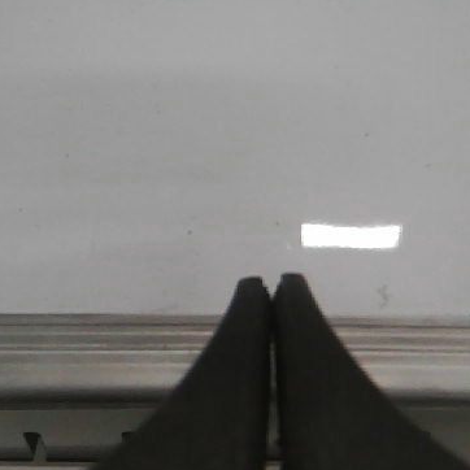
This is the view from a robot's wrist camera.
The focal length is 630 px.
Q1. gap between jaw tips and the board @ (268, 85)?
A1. It's 2.8 inches.

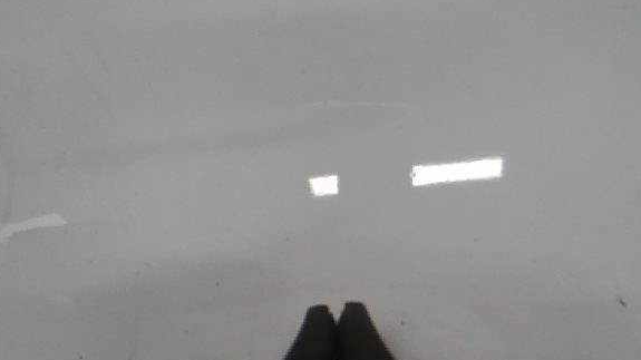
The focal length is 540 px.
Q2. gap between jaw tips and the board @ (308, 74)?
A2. It's 3.1 inches.

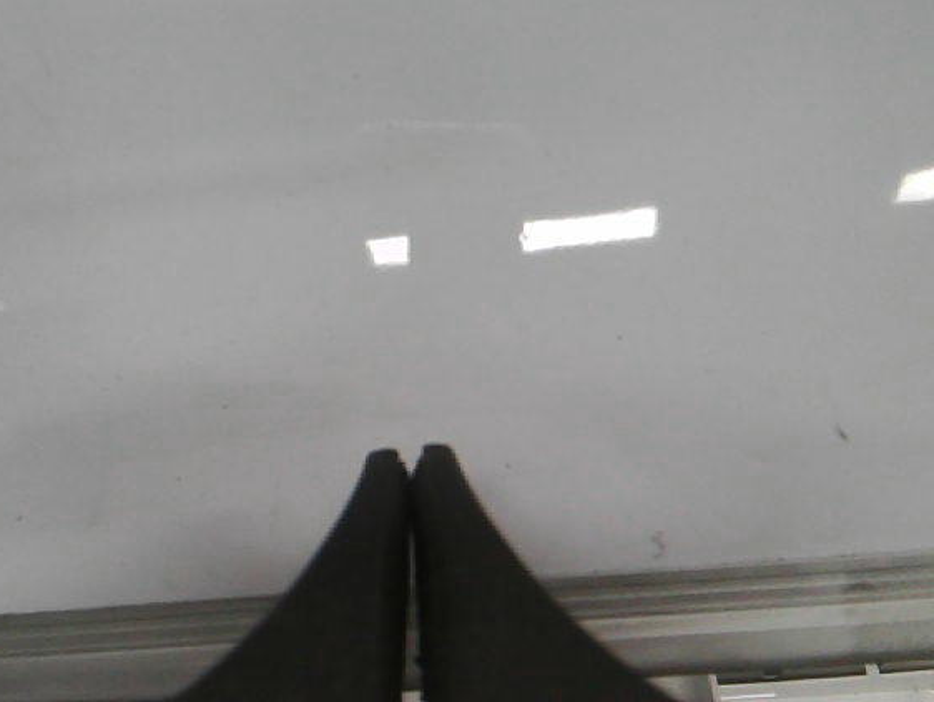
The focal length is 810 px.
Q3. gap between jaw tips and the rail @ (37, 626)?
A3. It's 3.9 inches.

